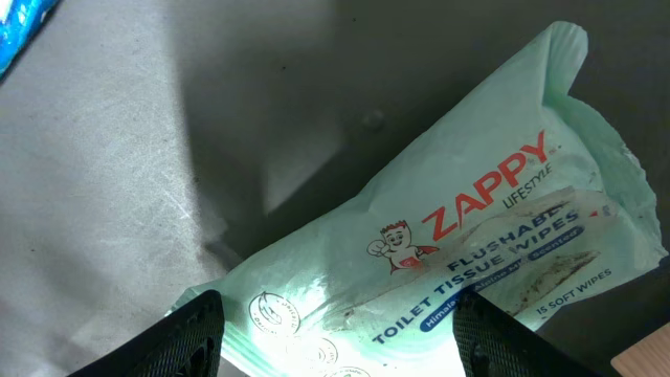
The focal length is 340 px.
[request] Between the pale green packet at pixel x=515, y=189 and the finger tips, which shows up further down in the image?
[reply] The finger tips.
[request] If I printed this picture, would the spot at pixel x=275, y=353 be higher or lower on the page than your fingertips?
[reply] Lower.
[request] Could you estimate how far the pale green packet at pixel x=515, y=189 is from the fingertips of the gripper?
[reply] About 57 mm.
